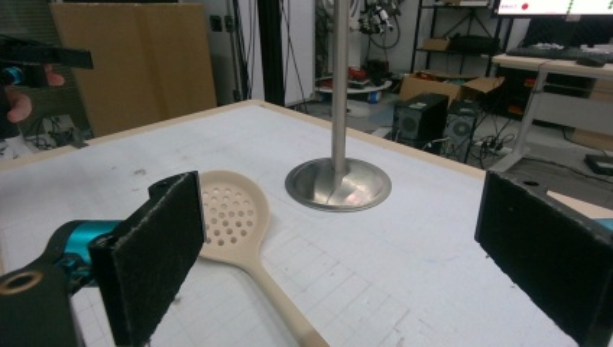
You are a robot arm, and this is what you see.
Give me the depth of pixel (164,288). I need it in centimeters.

7.2

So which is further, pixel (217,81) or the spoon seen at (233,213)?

pixel (217,81)

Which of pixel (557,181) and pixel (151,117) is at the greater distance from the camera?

pixel (151,117)

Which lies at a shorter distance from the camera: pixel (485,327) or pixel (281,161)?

pixel (485,327)

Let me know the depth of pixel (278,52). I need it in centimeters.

154.3

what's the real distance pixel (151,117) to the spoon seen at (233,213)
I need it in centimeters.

193.0

